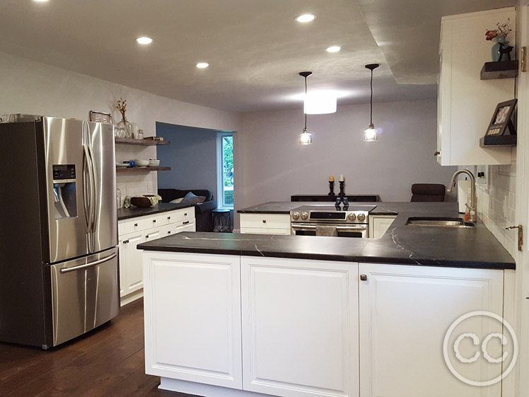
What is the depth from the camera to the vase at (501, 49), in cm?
192.7
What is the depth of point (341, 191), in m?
7.660
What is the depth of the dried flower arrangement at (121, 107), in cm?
498.4
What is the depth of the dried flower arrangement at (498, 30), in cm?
198.8
